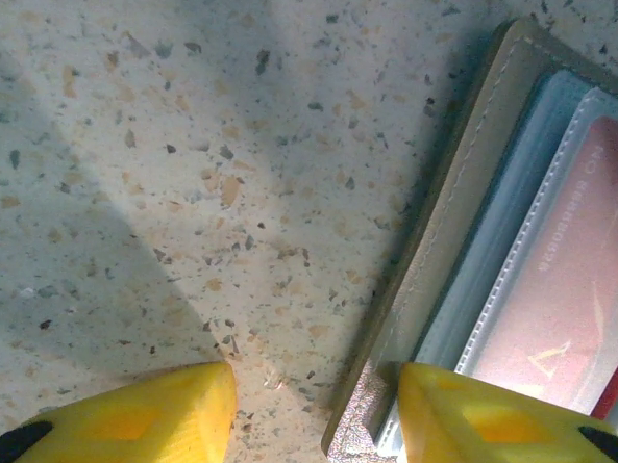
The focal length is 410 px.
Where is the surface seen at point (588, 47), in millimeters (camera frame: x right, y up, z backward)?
(61, 40, -89)

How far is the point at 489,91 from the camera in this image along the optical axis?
3.13 inches

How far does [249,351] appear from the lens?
0.090 meters

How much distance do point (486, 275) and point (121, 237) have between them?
75mm

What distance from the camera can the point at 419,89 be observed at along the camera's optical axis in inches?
3.24

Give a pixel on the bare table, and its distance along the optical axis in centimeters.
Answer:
(182, 142), 7.5 centimeters

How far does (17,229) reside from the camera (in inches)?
2.83

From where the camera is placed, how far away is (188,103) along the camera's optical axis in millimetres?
73

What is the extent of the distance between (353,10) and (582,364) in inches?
3.88

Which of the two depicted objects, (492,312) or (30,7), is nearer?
(30,7)

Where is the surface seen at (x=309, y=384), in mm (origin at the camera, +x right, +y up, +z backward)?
(0, -37, -96)

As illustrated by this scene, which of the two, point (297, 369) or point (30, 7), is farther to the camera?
point (297, 369)

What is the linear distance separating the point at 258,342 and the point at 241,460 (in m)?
0.033

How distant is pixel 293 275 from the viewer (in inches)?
3.44

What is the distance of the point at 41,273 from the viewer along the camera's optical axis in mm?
75

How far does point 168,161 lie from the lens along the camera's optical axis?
75 mm

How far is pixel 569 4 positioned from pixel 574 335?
0.074m
